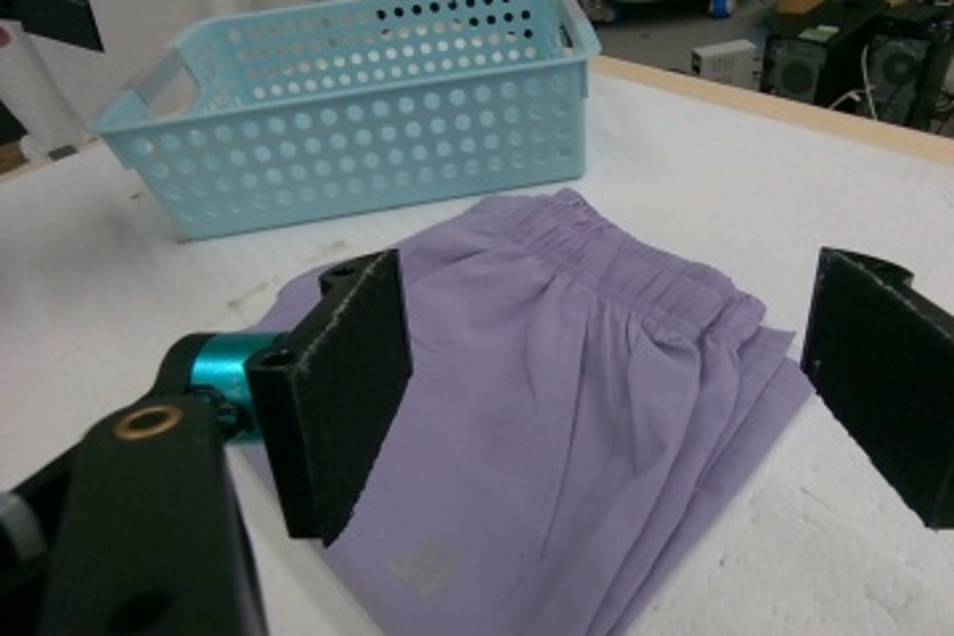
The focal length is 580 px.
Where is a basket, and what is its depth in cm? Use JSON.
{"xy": [359, 112], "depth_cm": 33.4}
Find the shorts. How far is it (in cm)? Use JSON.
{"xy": [557, 385], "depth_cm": 24.4}
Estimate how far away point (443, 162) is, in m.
0.37
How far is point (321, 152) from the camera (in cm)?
34.6
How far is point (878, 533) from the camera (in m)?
0.20
